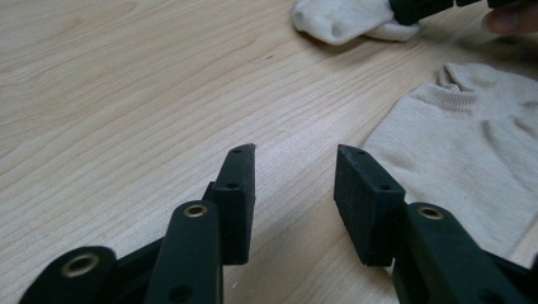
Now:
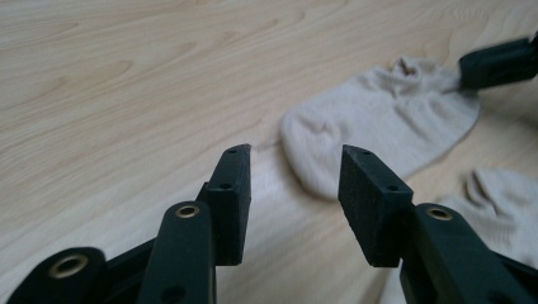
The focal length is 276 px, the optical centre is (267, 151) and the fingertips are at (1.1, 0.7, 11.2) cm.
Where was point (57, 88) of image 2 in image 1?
[74, 26]
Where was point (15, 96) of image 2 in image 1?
[41, 34]
